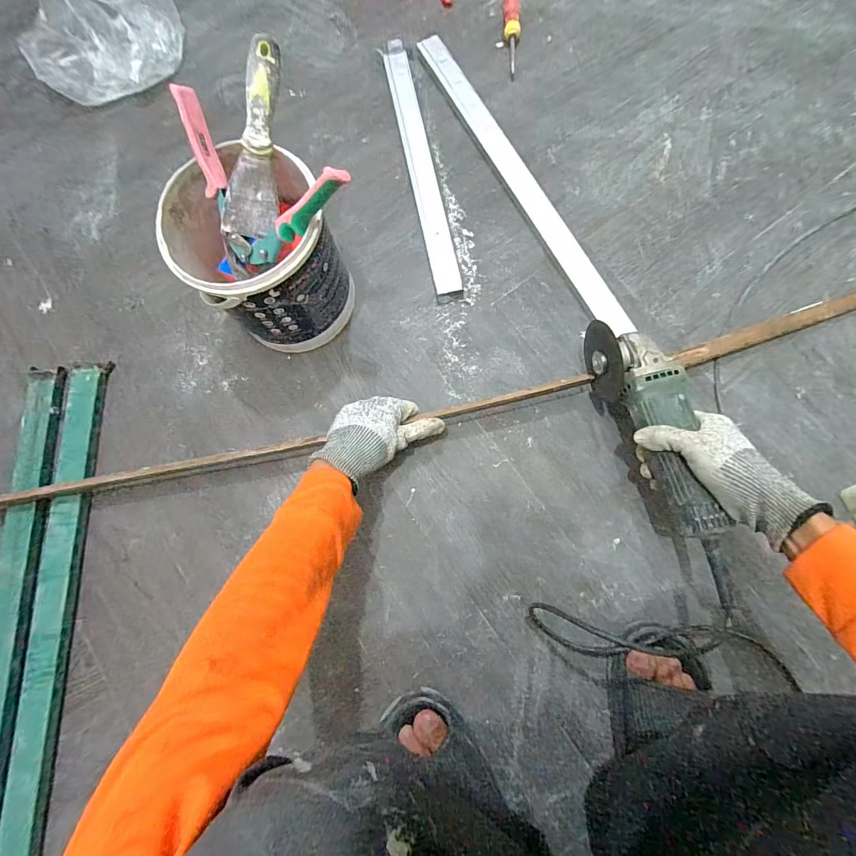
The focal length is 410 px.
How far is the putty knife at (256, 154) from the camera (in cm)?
43.7
